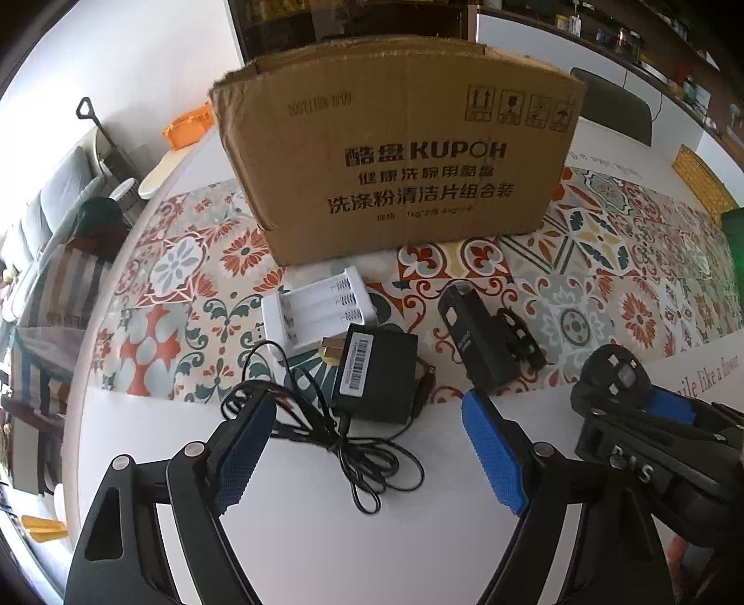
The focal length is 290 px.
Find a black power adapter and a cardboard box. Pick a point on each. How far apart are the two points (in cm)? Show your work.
Black power adapter: pixel (375, 377), depth ~ 14.8 cm
Cardboard box: pixel (373, 144), depth ~ 14.0 cm
Difference in the image plane ~ 12.9 cm
Depth difference = 14.8 - 14.0 = 0.8 cm
Distance = sqrt(difference in the image plane**2 + depth difference**2) = sqrt(12.9**2 + 0.8**2) = 12.9 cm
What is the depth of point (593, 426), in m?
0.121
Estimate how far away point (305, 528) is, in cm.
13.5
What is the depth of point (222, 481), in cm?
6.2
